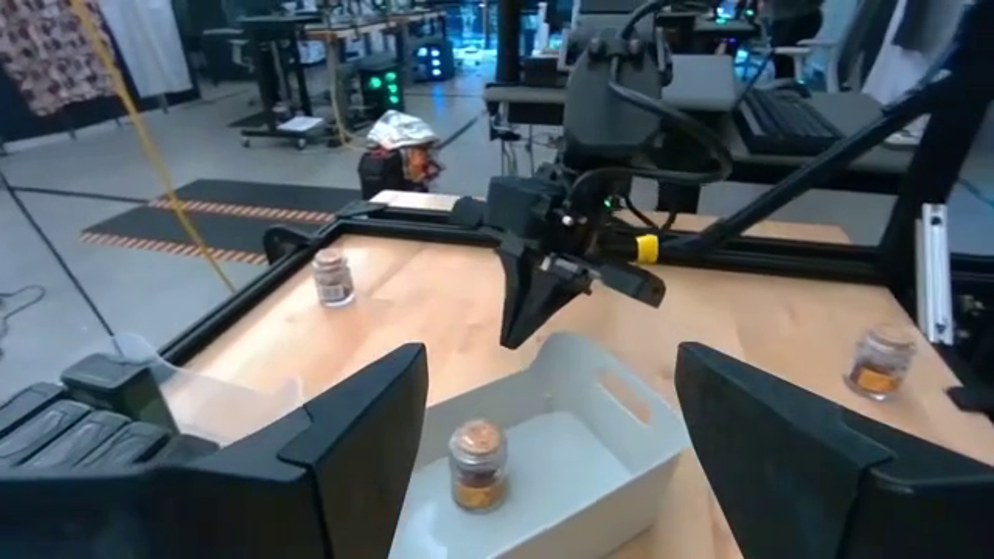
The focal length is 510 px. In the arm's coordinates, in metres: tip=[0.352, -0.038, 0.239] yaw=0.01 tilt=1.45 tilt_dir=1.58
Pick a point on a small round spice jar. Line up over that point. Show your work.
Small round spice jar: pixel (477, 443)
Spot straight below the gripper: below the picture
Gap right in the picture ~ -0.025 m
Gap up in the picture ~ 0.157 m
Picture right, in the arm's axes = (cos(yaw), sin(yaw)) = (cos(0.01), sin(0.01)) = (1.000, 0.010)
Picture up, in the arm's axes = (-sin(yaw), cos(yaw)) = (-0.010, 1.000)
Move = gap right * picture right + gap up * picture up = -0.025 * (1.000, 0.010) + 0.157 * (-0.010, 1.000) = (-0.027, 0.157) m
Goal = tip + move = (0.352, -0.038) + (-0.027, 0.157) = (0.325, 0.119) m
Length of the move = sqrt((-0.027)**2 + 0.157**2) = 0.159 m
Lined up before the move (within 0.02 m)? 0.159 >= 0.02, so no
